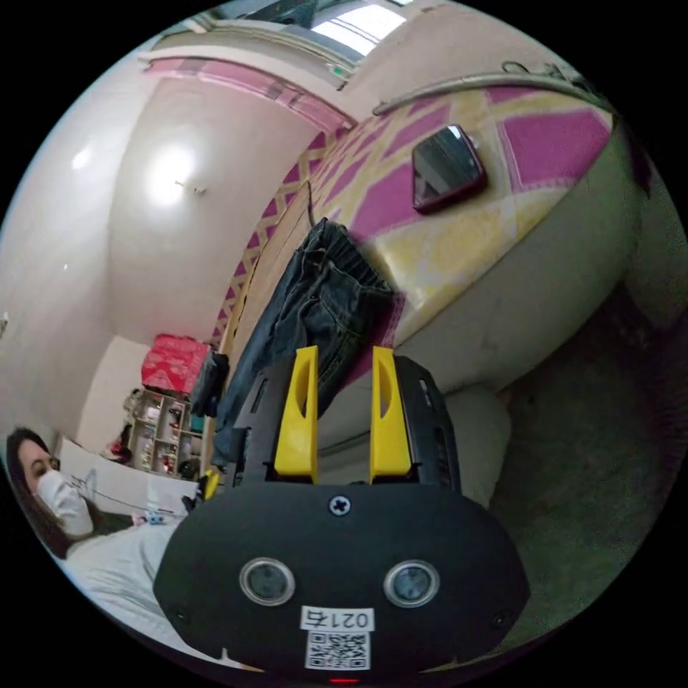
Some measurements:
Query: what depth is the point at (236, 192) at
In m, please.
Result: 1.49
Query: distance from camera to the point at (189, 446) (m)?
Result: 2.42
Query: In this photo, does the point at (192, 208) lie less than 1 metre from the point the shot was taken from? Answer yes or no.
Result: No.
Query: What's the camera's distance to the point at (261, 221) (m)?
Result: 1.82
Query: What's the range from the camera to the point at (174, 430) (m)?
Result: 2.36
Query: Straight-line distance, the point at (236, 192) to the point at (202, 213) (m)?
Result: 0.46
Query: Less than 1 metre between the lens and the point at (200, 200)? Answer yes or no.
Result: No.
